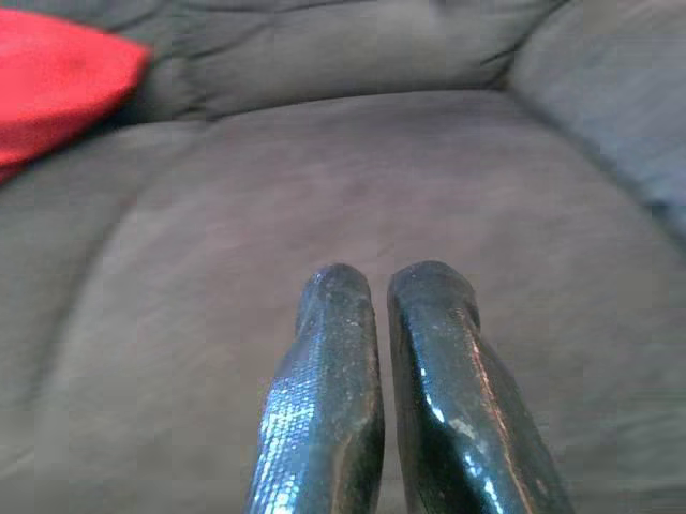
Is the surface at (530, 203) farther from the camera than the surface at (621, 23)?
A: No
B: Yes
A: No
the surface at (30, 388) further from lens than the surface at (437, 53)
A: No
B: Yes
A: No
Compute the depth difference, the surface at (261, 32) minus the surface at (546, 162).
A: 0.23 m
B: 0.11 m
A: 0.23 m
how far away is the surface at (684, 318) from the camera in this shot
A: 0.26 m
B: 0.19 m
A: 0.26 m
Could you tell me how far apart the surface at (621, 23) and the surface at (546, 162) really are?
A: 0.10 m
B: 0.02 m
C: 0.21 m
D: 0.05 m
C: 0.21 m
